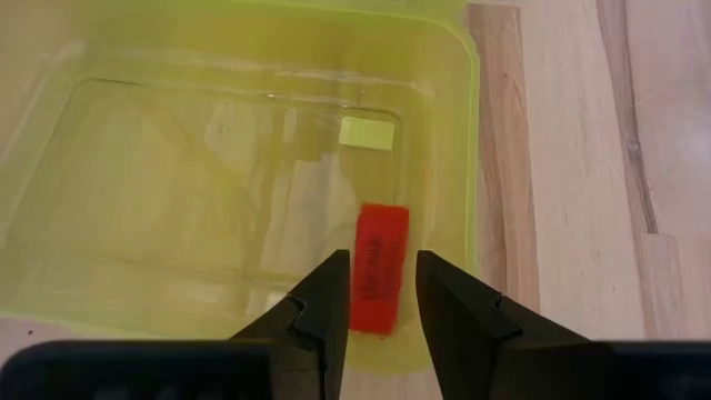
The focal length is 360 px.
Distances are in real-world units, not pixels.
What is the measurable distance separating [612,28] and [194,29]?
0.214 meters

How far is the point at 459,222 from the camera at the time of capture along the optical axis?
15.0cm

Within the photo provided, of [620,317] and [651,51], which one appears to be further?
[651,51]

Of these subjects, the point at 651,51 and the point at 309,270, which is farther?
the point at 651,51

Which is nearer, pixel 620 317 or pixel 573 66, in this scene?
pixel 620 317

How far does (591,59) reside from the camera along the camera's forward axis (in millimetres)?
183

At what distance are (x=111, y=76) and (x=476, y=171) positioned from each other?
0.183m

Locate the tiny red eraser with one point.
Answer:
[378, 267]

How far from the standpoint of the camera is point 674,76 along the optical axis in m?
0.179

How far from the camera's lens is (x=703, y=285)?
147 millimetres

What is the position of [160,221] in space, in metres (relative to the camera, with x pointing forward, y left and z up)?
(0.156, 0.084, -0.008)

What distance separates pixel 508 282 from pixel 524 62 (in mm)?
113

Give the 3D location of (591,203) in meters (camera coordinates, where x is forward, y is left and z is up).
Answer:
(0.159, -0.106, 0.000)

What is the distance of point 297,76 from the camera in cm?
17.8

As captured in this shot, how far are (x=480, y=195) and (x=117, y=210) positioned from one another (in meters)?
0.161

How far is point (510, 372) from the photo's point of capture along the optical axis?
0.056 metres

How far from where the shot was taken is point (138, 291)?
14.7 centimetres

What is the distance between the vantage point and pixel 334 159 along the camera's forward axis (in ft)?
0.539
